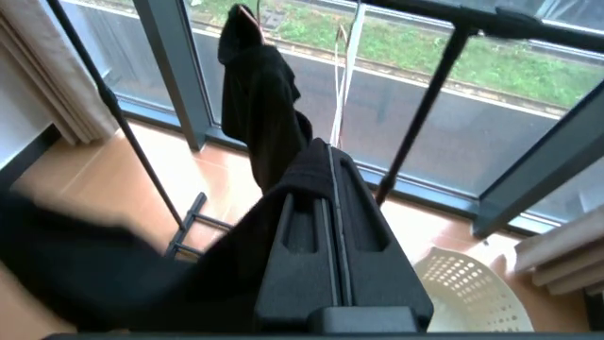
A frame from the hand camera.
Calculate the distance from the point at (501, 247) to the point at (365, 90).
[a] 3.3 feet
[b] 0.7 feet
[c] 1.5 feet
[a] 3.3 feet
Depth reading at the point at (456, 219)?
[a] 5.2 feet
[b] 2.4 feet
[a] 5.2 feet
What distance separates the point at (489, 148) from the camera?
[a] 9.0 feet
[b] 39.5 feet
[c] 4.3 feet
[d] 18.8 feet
[c] 4.3 feet
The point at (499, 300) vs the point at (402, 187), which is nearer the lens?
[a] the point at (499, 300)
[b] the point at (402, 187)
[a] the point at (499, 300)
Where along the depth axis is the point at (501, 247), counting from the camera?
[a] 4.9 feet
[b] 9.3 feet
[a] 4.9 feet
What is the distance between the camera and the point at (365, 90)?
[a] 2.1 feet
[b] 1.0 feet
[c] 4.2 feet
[c] 4.2 feet
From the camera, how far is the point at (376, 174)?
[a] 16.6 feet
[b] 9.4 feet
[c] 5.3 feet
[c] 5.3 feet
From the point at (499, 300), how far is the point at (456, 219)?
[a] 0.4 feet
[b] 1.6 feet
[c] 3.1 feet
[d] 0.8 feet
[b] 1.6 feet
